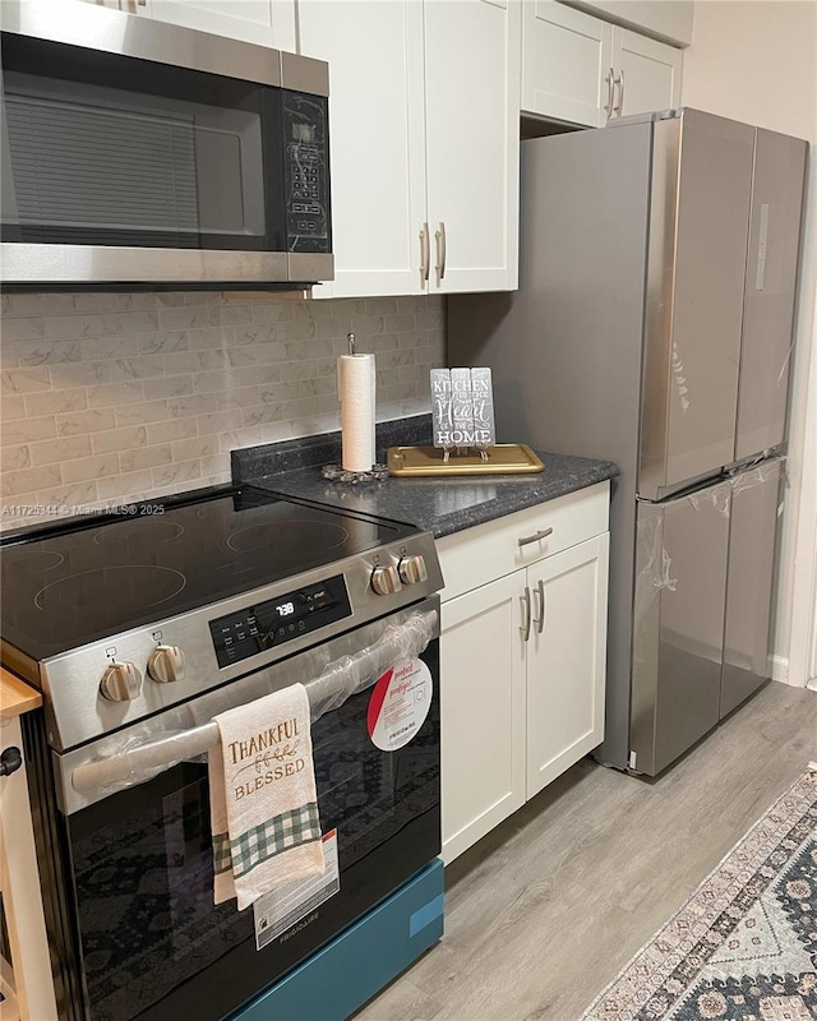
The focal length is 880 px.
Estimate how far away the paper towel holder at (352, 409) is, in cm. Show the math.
Edges: (353, 334), (333, 482)
Physical size ≈ 36.3 cm
Size in pixels = √((353 - 333)² + (482 - 334)²) = 149 px
Depth = focal length × physical size / size in pixels = 880 × 36.3 / 149 = 214.4 cm
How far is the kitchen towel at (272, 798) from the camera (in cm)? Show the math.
Edges: (253, 700), (272, 892)
Physical size ≈ 30.1 cm
Size in pixels = √((272 - 253)² + (892 - 700)²) = 193 px
Depth = focal length × physical size / size in pixels = 880 × 30.1 / 193 = 137.2 cm
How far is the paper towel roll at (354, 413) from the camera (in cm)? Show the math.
Edges: (356, 353), (360, 473)
Physical size ≈ 28.5 cm
Size in pixels = √((360 - 356)² + (473 - 353)²) = 120 px
Depth = focal length × physical size / size in pixels = 880 × 28.5 / 120 = 209.0 cm
